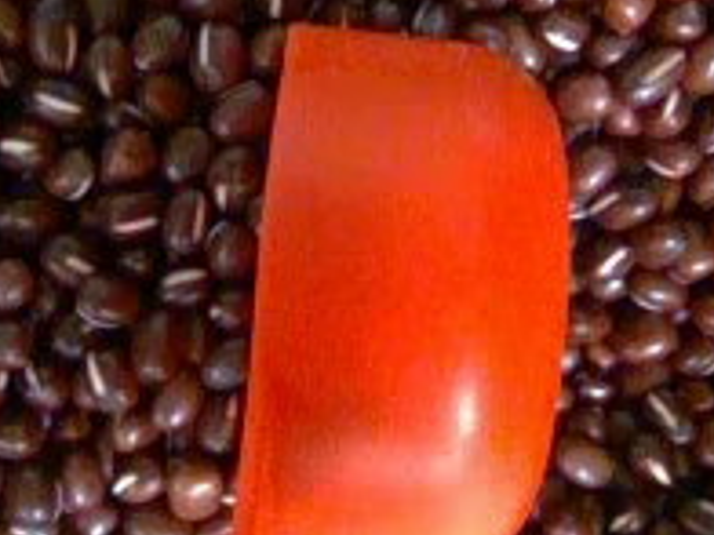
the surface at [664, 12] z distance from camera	13cm
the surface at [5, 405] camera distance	13cm
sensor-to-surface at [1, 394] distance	13cm
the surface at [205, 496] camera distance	13cm
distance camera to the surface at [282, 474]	11cm
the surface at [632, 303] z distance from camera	14cm
